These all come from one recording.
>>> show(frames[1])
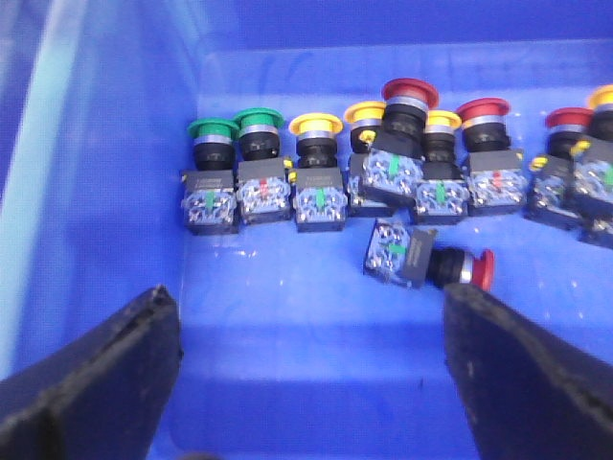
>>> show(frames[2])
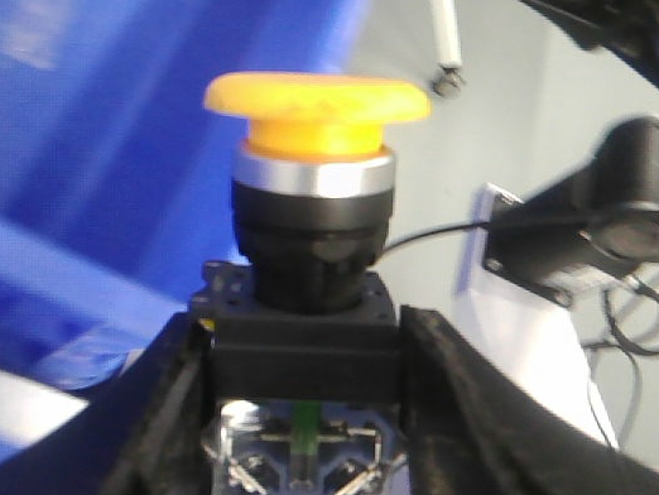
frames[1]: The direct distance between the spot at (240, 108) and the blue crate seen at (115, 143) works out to 14.3 cm.
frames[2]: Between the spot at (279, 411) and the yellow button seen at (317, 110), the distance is 5.3 cm.
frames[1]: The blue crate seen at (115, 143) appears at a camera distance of 23.6 cm.
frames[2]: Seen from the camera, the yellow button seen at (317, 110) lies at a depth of 9.3 cm.
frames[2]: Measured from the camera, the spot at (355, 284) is 11.0 cm away.
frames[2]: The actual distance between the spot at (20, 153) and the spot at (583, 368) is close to 44.5 cm.
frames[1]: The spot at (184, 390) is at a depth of 30.2 cm.
